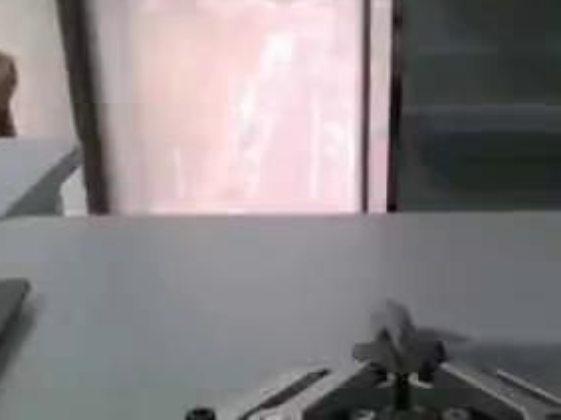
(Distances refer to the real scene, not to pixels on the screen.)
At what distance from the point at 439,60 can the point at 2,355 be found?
1.109 metres

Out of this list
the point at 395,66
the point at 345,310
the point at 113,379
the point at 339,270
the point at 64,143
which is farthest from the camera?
the point at 395,66

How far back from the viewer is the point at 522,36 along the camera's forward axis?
1.318 m

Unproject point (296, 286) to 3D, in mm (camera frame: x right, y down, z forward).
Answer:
(11, 48, 418)

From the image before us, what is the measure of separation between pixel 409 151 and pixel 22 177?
3.124 ft

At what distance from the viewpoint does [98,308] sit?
1.341 ft

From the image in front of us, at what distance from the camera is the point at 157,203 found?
1782mm

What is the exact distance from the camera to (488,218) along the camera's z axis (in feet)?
1.633

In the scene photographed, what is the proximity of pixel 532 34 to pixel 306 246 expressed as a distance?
41.84 inches

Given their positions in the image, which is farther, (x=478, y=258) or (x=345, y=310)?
(x=478, y=258)

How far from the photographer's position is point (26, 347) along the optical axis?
0.374 m

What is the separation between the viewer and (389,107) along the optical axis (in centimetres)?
91.3

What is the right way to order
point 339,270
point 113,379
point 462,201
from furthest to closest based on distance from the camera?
point 462,201, point 339,270, point 113,379

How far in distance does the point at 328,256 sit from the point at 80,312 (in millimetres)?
160

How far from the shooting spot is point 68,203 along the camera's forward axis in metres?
1.806

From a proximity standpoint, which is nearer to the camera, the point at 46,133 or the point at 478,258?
the point at 478,258

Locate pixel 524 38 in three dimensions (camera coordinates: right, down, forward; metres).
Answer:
(0.515, -0.361, 1.319)

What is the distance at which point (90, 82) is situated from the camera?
1.662m

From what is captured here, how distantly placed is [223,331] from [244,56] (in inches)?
51.07

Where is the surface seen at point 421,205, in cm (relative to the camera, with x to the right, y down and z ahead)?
(32.2, -1.1, 146.1)

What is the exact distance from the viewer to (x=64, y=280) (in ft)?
1.449

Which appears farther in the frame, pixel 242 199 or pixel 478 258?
pixel 242 199

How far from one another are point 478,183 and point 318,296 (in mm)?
1111
